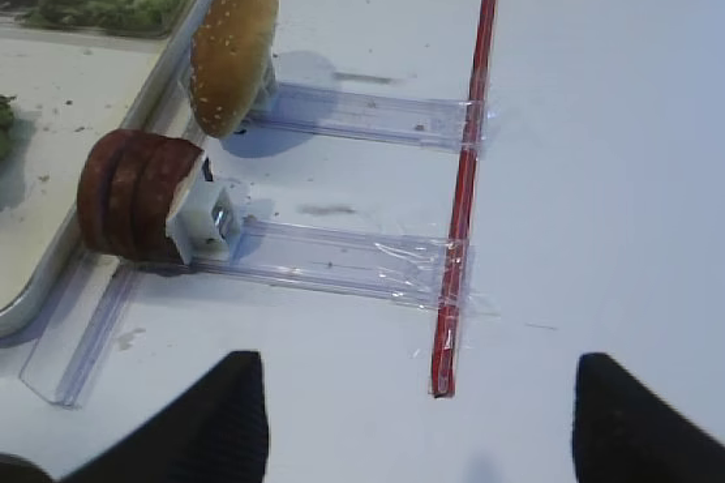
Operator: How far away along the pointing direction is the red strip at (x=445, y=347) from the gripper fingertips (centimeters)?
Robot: 16.8 centimeters
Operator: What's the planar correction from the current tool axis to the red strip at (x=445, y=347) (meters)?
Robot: right 0.013 meters, then down 0.096 meters
